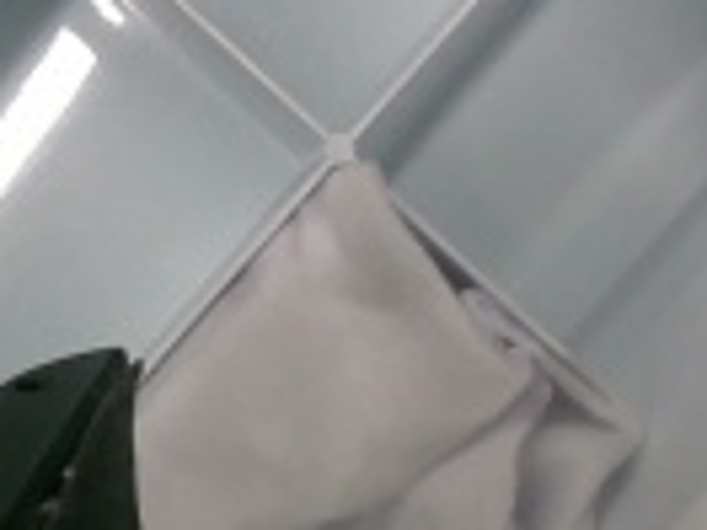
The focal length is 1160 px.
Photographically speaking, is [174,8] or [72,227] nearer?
[174,8]

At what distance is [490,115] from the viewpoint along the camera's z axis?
210 millimetres

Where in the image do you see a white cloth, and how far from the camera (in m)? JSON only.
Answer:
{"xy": [366, 495], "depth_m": 0.161}

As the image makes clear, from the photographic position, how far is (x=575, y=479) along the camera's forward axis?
0.154 meters

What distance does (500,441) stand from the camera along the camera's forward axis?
6.16 inches

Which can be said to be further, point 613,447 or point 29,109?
point 29,109

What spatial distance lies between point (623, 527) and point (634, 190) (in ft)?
0.277

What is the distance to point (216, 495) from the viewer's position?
0.153m

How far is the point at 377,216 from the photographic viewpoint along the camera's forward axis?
0.502 ft

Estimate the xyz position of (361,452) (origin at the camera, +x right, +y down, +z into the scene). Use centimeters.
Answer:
(0.1, 2.6, 15.8)

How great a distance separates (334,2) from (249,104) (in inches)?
1.00

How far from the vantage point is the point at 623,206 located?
214 mm

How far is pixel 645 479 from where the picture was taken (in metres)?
0.151

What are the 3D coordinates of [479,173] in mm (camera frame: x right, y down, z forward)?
(23, -16, 210)

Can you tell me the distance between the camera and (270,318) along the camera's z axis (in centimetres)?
15.7

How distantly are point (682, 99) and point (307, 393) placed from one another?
100mm
